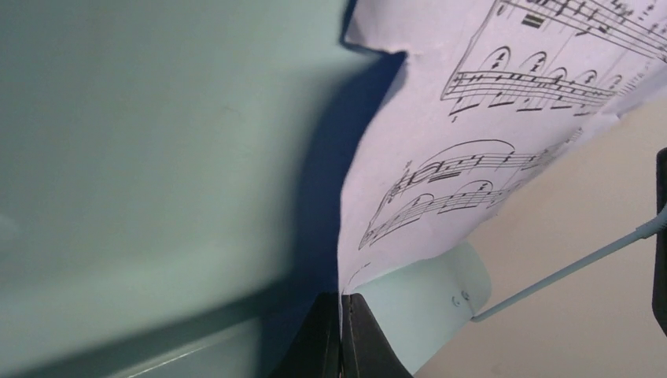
By my estimate, pixel column 532, row 51 is 8.6 cm from the camera.
Depth comparison of pixel column 563, row 53 and pixel column 566, row 335: the farther is pixel column 566, row 335.
Comparing pixel column 529, row 95 with pixel column 359, row 332, the object at greater depth is pixel column 529, row 95.
The estimated depth of pixel column 489, row 60 from the camera is 7.9 cm.
Along the camera's viewing axis, pixel column 355, row 201 is 8.5 cm out.
Measured in 3D, the distance from pixel column 566, row 335 to pixel column 355, row 201 is 62.0 cm.
